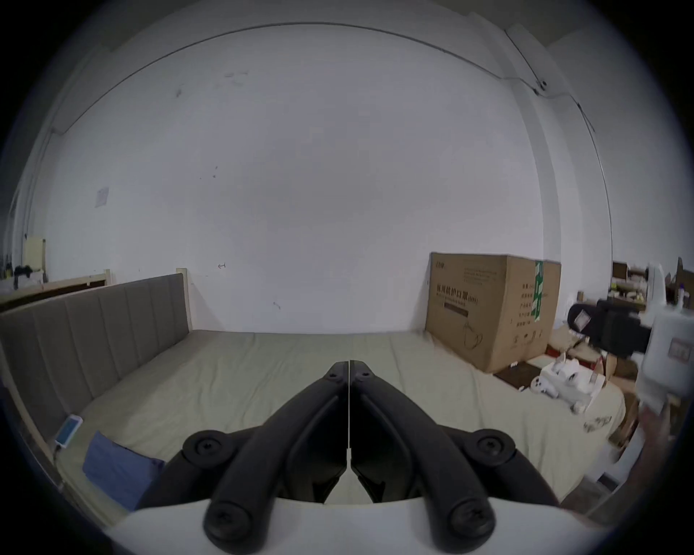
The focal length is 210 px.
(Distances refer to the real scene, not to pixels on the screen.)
### How far is pixel (x=465, y=389) located from pixel (x=283, y=341)?
approx. 88.2 cm

### How far is pixel (x=470, y=246) located from pixel (x=480, y=172)?
approx. 59.8 cm

### How far is pixel (x=319, y=294) located from pixel (x=403, y=237)?
approx. 60.1 cm

### what is distance of pixel (x=465, y=389) to the camera
approx. 59.9 cm

### Can you tell how much farther the camera is from pixel (x=470, y=246) than from pixel (x=283, y=341)?
approx. 24.5 cm

